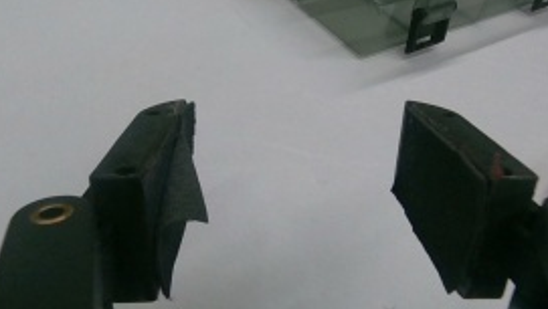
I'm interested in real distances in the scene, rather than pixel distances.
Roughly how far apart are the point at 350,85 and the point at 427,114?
4.86 inches

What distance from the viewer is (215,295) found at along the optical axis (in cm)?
13.9

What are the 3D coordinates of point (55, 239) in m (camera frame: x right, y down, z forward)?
(-0.033, 0.013, 0.066)

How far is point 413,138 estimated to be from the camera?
102 mm

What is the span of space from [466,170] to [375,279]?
0.257ft

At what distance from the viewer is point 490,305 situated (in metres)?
0.146

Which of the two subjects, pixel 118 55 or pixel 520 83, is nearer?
pixel 118 55

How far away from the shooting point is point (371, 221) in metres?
0.165

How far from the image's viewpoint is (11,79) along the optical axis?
0.197 meters

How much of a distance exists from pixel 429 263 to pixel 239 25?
0.163 meters

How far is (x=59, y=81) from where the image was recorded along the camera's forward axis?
0.199 metres

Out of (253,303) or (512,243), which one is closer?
(512,243)

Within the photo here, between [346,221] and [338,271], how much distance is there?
0.021 m

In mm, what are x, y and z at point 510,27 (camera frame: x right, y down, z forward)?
(151, -81, 280)

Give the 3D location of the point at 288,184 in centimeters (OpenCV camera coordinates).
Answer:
(0.6, 1.2, 17.3)

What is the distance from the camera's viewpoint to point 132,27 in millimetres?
236

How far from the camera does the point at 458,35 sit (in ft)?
0.873

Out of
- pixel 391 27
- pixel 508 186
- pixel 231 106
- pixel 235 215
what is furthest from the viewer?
pixel 391 27

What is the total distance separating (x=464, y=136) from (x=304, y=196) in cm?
8.6

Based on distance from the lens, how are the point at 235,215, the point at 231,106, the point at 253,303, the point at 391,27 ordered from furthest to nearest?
the point at 391,27 → the point at 231,106 → the point at 235,215 → the point at 253,303

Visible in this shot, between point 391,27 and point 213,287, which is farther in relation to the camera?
point 391,27

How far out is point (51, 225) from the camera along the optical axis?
6.9cm

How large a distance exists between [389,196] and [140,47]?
14.3cm
